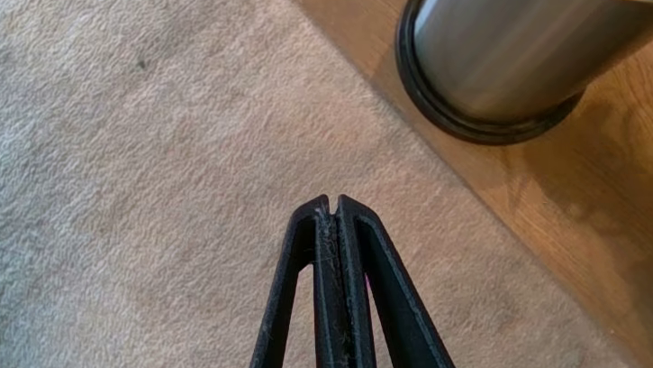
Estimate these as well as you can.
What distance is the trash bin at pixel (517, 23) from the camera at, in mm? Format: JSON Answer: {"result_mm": 512}
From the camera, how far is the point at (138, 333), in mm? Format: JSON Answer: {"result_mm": 633}
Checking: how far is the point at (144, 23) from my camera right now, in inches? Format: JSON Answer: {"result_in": 27.9}
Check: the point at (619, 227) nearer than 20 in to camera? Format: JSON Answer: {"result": false}
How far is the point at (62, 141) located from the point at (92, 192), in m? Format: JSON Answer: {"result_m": 0.071}
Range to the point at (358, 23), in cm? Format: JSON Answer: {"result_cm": 73.9}
